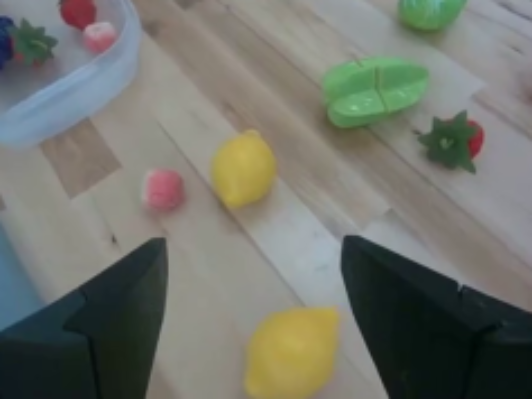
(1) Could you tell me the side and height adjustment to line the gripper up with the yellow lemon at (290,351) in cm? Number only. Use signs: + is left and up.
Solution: [-2.6, -9.4]
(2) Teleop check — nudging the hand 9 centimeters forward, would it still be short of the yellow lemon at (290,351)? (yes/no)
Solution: No.
